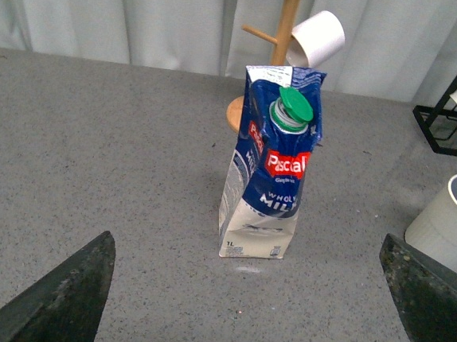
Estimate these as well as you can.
For a grab at the centre of this view, which way would the grab be too far relative to the ribbed white mug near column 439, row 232, right or left? left
In a left-right mirrored copy of this photo, which side shows the ribbed white mug, left or right? left
